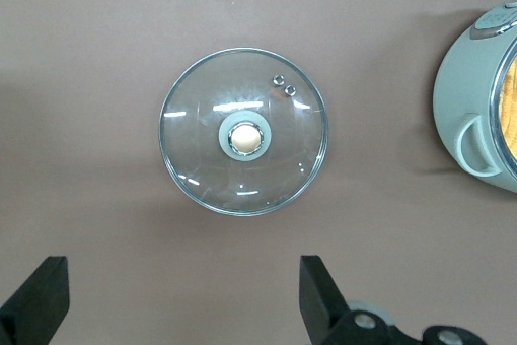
- The distance from the gripper fingertips to the lid @ (243, 127) is what (meters)? Just the number.
= 0.345
